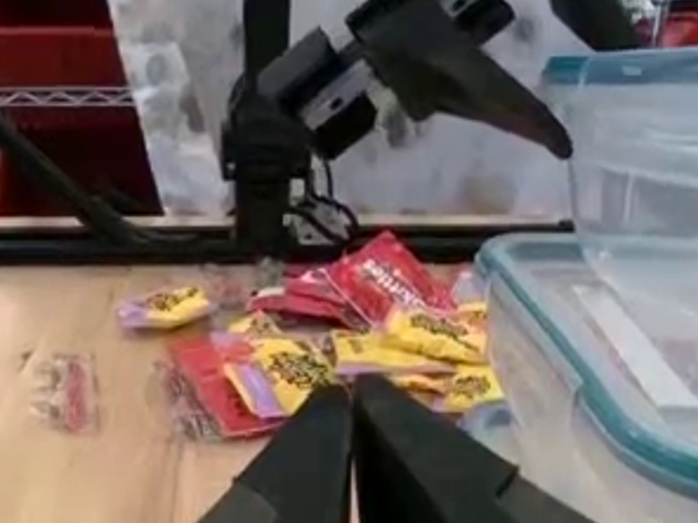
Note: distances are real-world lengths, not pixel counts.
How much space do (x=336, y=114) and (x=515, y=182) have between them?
1.08m

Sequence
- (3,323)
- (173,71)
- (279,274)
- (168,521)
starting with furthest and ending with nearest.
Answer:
(173,71) > (279,274) > (3,323) > (168,521)

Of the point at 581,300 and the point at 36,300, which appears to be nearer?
the point at 581,300

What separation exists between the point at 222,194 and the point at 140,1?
0.31 meters

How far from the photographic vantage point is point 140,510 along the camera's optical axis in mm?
378

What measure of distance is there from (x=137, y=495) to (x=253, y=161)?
408 millimetres

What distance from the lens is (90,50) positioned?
1.24 meters

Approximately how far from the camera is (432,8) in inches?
11.52

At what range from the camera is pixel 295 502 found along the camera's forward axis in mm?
68

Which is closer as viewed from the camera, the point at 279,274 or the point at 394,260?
the point at 394,260

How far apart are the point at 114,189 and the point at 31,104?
0.638ft

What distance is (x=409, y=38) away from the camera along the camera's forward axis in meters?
0.30

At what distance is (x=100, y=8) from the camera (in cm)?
129.0

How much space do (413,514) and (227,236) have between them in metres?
0.72

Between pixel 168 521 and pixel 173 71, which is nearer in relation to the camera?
pixel 168 521

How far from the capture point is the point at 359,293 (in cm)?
58.9

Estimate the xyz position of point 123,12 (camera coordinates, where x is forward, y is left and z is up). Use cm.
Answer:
(111.7, 33.4, 36.7)

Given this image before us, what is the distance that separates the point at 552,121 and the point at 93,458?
304 mm

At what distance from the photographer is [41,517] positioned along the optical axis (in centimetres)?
36.7

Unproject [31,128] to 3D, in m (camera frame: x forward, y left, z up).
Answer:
(1.285, 0.548, 0.230)

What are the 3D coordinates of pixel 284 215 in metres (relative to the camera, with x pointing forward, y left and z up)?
(0.756, 0.066, 0.045)

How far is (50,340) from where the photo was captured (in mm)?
571

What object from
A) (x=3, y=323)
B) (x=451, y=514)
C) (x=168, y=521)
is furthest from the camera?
(x=3, y=323)
